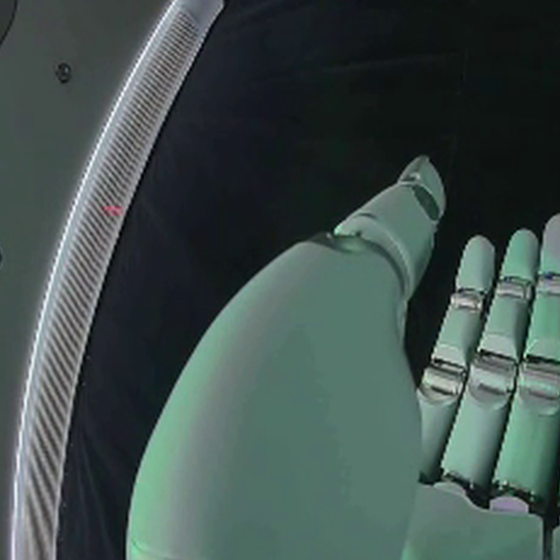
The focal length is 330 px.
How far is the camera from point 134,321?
3.827 ft

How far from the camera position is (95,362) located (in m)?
1.273

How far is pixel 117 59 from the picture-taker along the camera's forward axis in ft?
4.359

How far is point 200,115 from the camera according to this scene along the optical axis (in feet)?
4.435

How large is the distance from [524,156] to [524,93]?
15.2cm

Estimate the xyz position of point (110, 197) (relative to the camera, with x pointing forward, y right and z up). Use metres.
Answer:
(1.375, -0.755, 0.282)

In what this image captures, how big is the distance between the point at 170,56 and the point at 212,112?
0.502m

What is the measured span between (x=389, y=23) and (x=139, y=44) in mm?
1158

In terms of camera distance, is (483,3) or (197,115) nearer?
(483,3)

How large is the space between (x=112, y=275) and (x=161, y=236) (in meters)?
0.344

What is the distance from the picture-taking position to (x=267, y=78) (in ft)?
3.767

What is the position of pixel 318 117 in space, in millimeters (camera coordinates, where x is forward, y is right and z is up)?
(918, 100, 378)

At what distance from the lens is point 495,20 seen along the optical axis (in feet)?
2.161

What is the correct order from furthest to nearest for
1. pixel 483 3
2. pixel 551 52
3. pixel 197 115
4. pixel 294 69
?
pixel 197 115 > pixel 294 69 > pixel 483 3 > pixel 551 52

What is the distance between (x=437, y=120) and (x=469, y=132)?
0.085 metres

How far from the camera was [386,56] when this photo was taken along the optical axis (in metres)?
0.842

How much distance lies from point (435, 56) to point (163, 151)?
3.803 ft

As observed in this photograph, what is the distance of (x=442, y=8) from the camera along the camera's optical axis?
30.71 inches

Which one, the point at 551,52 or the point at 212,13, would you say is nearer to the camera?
the point at 551,52

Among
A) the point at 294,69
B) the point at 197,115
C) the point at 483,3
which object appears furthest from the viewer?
the point at 197,115

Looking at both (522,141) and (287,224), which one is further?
(287,224)

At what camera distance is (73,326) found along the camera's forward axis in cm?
128.2

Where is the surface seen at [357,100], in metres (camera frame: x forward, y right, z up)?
(0.850, 0.199, 0.401)
